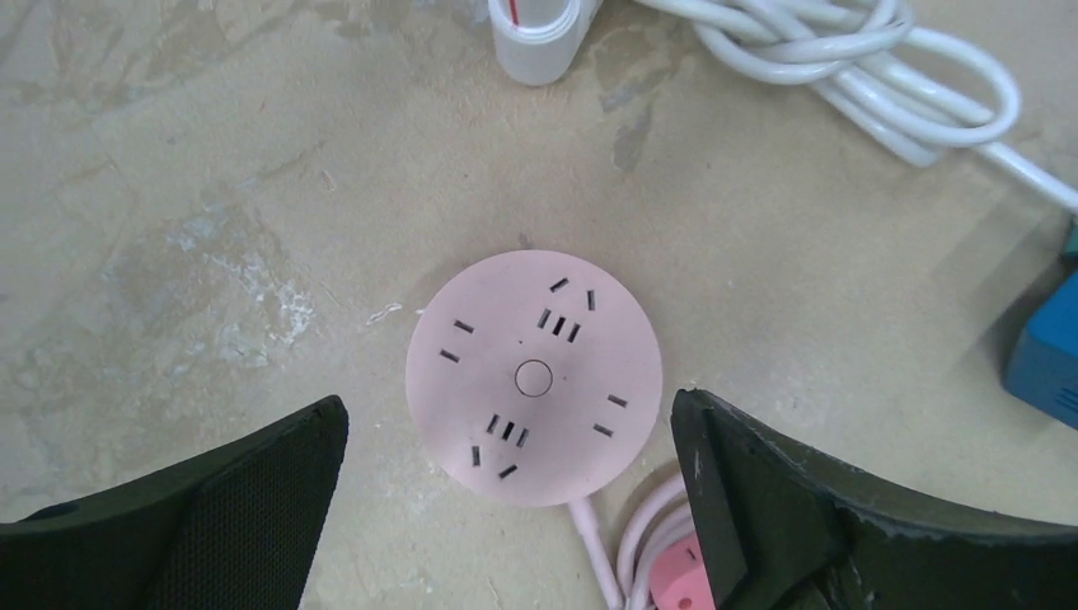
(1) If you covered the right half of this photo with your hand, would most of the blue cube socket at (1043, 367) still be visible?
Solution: No.
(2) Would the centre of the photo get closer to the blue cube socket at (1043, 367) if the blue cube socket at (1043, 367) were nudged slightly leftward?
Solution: Yes.
